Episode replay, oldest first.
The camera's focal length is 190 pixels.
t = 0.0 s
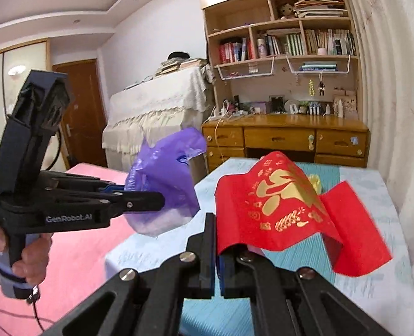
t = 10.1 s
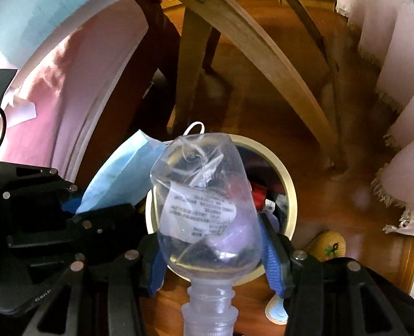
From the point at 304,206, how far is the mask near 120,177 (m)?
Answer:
0.454 m
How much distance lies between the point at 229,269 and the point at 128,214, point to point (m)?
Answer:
0.093 m
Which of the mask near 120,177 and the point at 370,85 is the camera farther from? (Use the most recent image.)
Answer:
the point at 370,85
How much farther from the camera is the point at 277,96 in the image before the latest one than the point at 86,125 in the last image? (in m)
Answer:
1.063 m
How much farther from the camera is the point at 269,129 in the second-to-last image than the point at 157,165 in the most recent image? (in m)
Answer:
1.072 m
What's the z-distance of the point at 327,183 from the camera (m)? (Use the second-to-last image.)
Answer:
0.524 m
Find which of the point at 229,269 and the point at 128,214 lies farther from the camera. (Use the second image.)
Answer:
the point at 128,214
